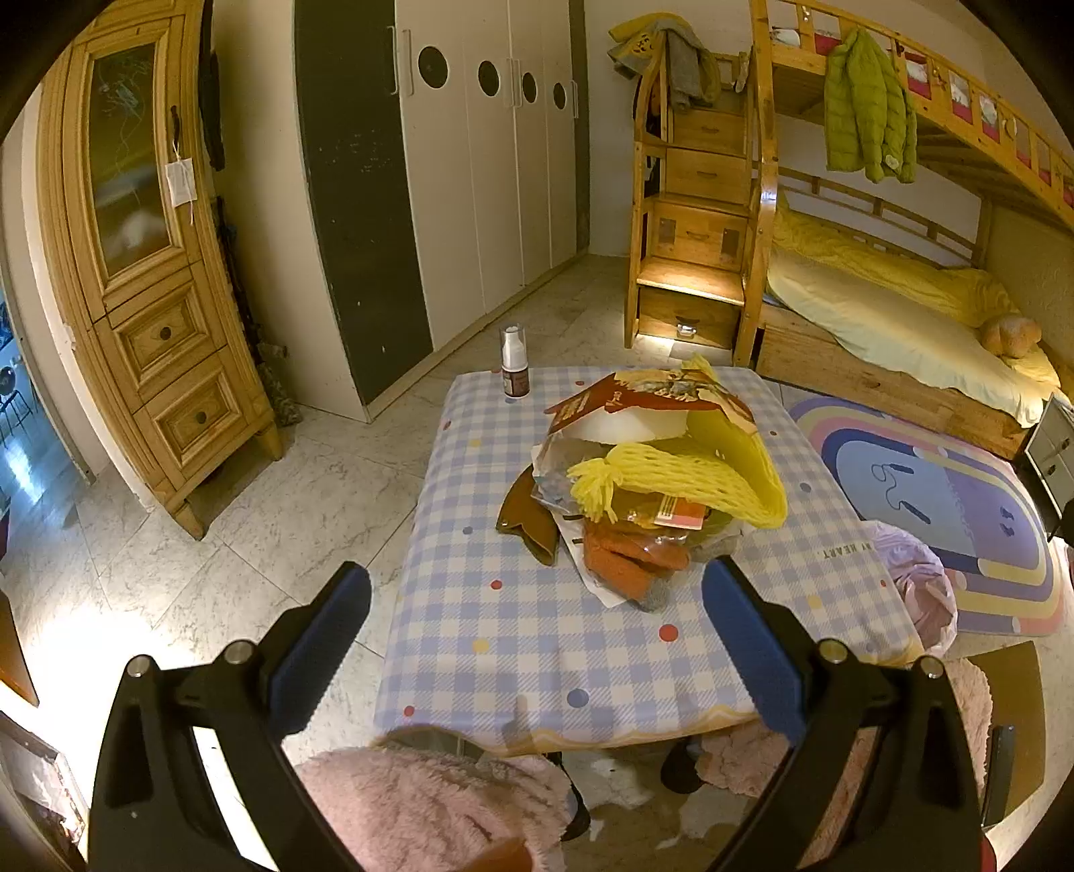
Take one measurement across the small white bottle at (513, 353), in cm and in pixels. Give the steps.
Real size ≈ 9.6 cm
Endpoints: (511, 323), (517, 397)
Apparent size = √((517 - 511)² + (397 - 323)²) = 74 px
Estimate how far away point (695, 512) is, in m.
0.273
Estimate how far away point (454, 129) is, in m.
1.112
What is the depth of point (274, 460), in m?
1.130
